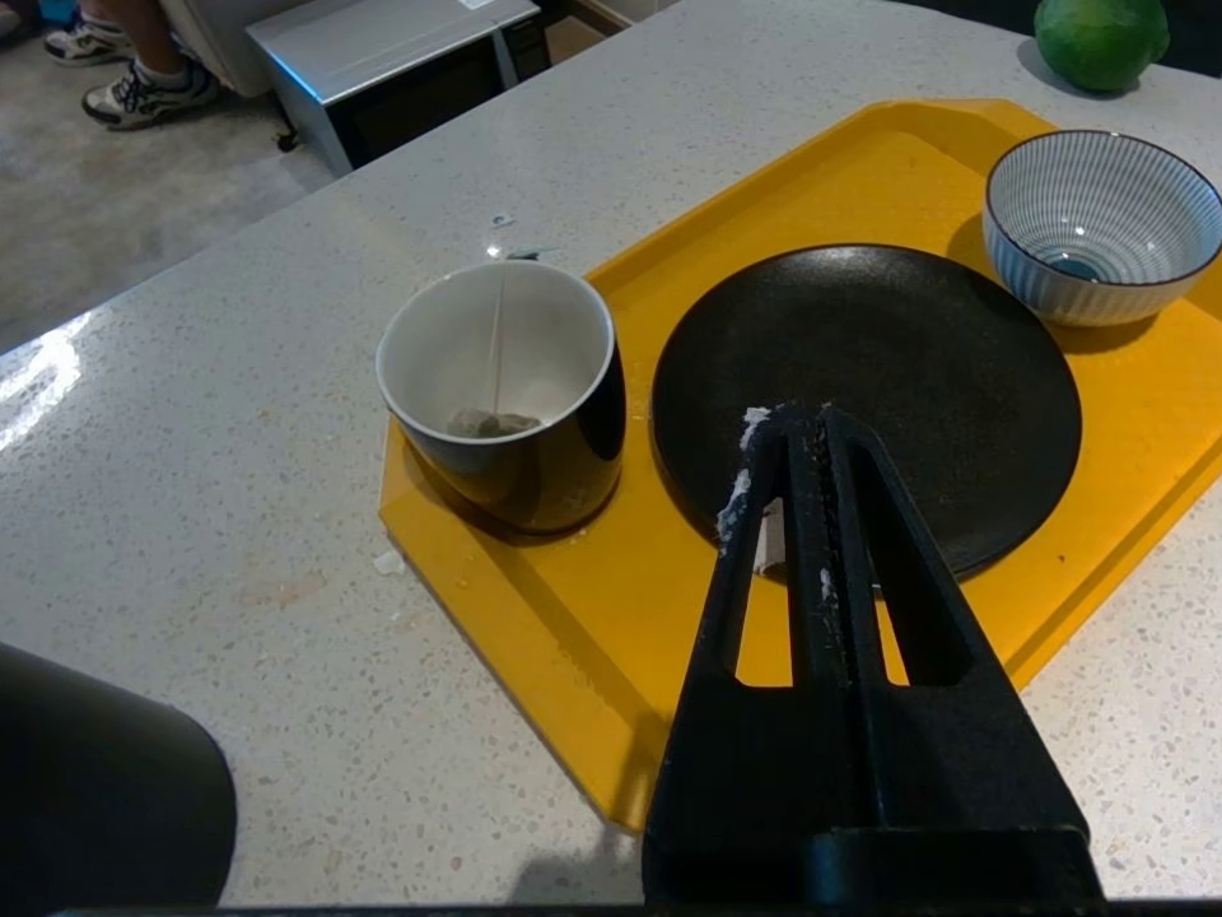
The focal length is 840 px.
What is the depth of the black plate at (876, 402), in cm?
40.1
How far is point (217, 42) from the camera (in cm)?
163.9
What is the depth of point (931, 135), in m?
0.54
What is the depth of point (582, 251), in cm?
48.8
